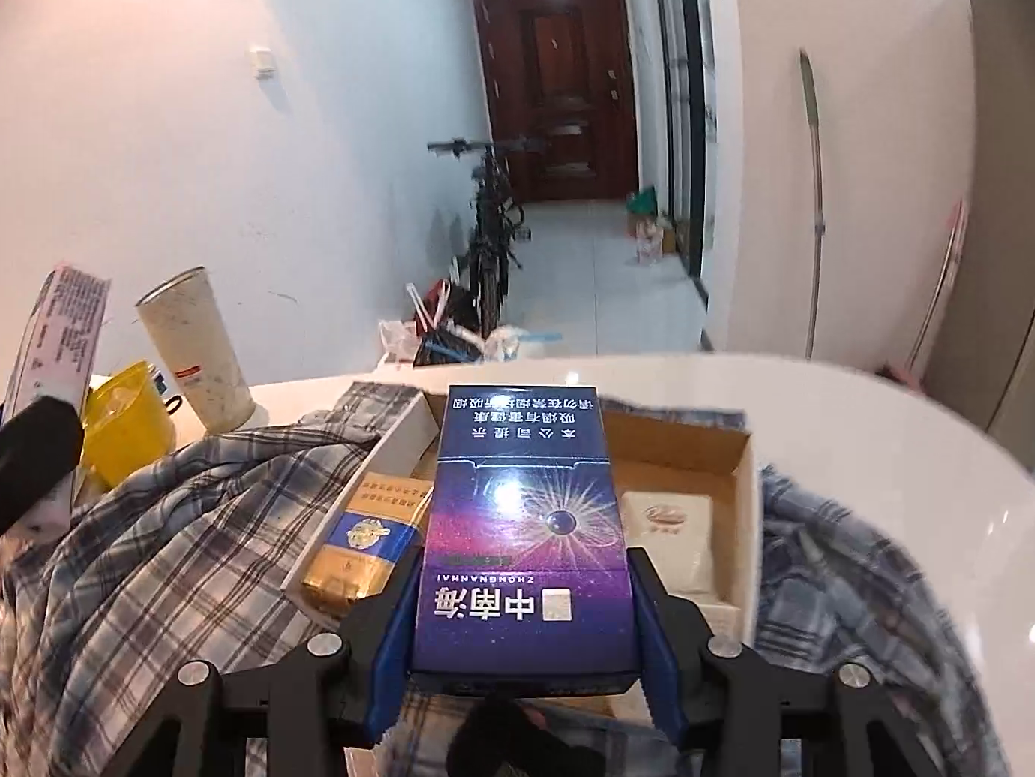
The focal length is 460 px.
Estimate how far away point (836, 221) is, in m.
1.050
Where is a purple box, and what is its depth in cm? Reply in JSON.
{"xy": [526, 599], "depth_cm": 9.7}
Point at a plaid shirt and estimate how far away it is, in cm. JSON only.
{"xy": [176, 565], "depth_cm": 27.7}
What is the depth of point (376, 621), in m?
0.084
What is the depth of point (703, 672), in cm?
7.1
